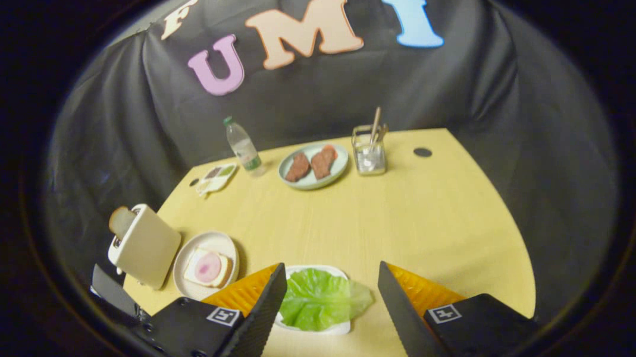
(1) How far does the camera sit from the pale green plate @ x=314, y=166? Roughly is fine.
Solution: 55 centimetres
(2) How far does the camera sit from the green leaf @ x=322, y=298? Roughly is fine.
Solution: 25 centimetres
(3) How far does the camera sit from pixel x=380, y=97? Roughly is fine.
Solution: 62 centimetres
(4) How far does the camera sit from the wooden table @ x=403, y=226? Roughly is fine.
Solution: 34 centimetres
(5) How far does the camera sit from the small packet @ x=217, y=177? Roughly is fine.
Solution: 67 centimetres
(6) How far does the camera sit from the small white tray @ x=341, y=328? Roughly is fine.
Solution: 20 centimetres
